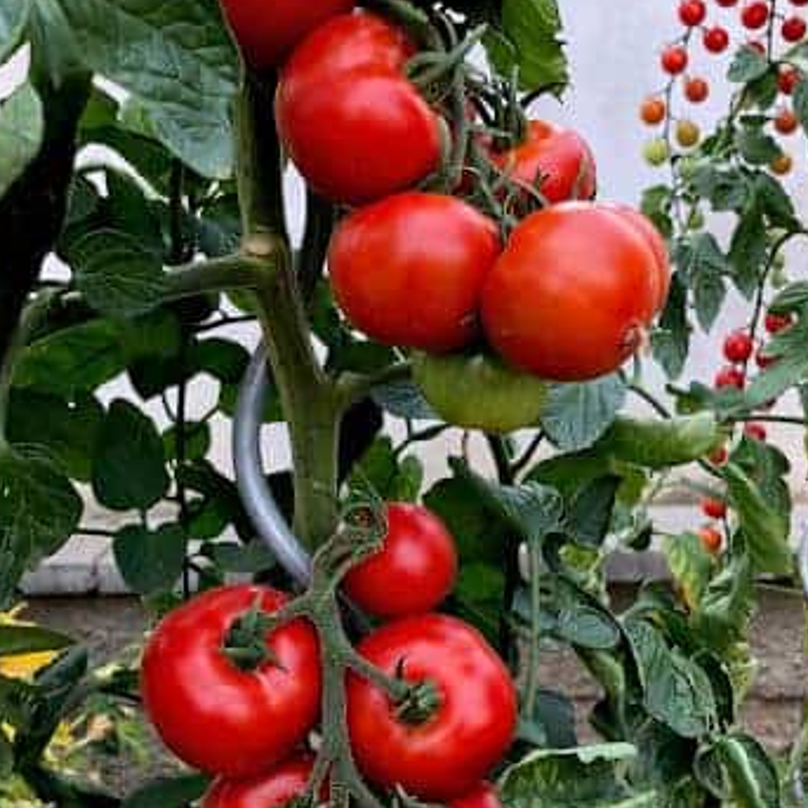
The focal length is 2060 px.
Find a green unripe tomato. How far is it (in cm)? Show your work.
Location: (479, 392)
Edge pixels: (413, 373), (542, 408)
Apparent size = √((542 − 413)² + (408 − 373)²) = 134 px
Actual size ≈ 4.9 cm
Depth = focal length × actual size ÷ apparent size = 2060 × 4.9 ÷ 134 = 75.3 cm
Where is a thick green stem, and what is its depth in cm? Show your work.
Location: (286, 316)
Edge pixels: (248, 81), (323, 538)
Apparent size = √((323 − 248)² + (538 − 81)²) = 463 px
Actual size ≈ 19.1 cm
Depth = focal length × actual size ÷ apparent size = 2060 × 19.1 ÷ 463 = 85.0 cm
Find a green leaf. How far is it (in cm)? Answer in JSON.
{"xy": [128, 10], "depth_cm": 63.6}
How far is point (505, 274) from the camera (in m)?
0.725
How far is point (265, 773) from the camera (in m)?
0.831
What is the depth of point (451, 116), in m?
0.778
